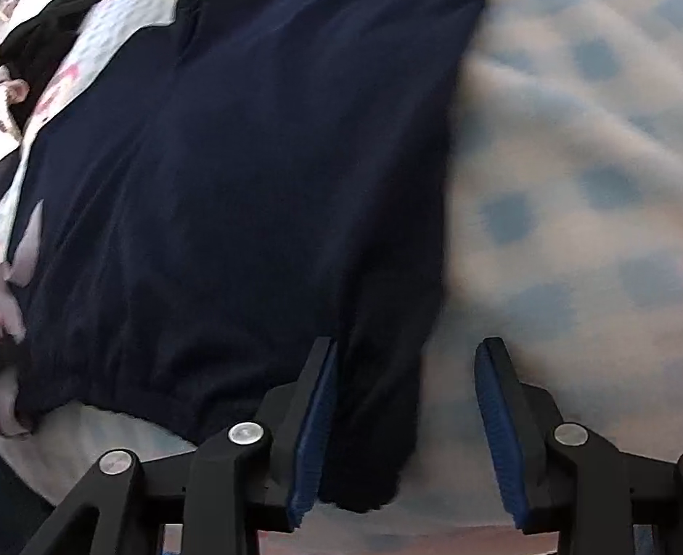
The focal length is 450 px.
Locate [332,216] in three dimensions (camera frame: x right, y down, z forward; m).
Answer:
(-0.003, -0.019, 0.138)

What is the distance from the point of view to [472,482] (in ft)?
0.36

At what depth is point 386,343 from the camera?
12.2cm

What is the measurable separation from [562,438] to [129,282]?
17.0 centimetres

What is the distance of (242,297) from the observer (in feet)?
0.50

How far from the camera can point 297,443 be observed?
0.08 metres

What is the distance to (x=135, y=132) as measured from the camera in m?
0.23

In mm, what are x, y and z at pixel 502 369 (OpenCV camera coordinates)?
(36, 21, 95)

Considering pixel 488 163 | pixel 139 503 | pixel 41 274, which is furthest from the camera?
pixel 41 274

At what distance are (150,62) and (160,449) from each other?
0.24 meters

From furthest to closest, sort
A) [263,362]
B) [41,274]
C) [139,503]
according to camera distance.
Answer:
1. [41,274]
2. [263,362]
3. [139,503]

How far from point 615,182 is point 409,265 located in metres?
0.06

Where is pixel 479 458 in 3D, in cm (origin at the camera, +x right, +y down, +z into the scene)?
(3.5, 4.9, 10.8)

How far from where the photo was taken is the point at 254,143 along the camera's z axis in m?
0.17

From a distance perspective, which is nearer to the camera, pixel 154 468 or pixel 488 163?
pixel 154 468

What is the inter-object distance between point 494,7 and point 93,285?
0.21 meters

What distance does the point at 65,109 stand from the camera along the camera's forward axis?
30.6 centimetres

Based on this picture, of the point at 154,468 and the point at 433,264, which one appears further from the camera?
the point at 433,264

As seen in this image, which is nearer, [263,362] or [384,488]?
[384,488]

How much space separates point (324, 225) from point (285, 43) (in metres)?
0.10

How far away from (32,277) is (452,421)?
26.7 centimetres

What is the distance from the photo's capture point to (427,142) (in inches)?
4.91

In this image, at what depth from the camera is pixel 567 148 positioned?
4.13 inches
